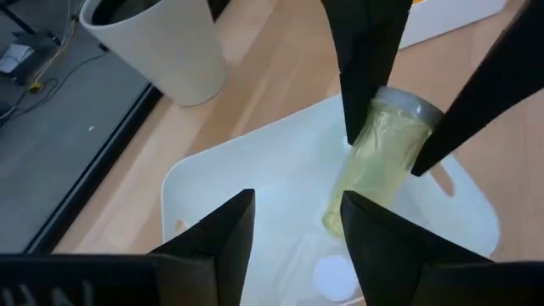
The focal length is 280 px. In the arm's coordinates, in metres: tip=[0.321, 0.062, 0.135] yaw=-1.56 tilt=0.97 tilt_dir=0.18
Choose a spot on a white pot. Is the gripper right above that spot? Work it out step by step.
White pot: pixel (163, 41)
Going straight down, the gripper lands at: (321, 255)
Gap right in the picture: about -0.137 m
Gap up in the picture: about 0.212 m
Picture right, in the arm's axes = (cos(yaw), sin(yaw)) = (cos(-1.56), sin(-1.56)) = (0.011, -1.000)
Picture up, in the arm's axes = (-sin(yaw), cos(yaw)) = (1.000, 0.011)
Move = gap right * picture right + gap up * picture up = -0.137 * (0.011, -1.000) + 0.212 * (1.000, 0.011) = (0.210, 0.139) m
Target = tip + move = (0.321, 0.062) + (0.210, 0.139) = (0.531, 0.201) m
Length of the move = sqrt(0.210^2 + 0.139^2) = 0.252 m
Lined up (within 0.02 m)? 0.252 >= 0.02, so no
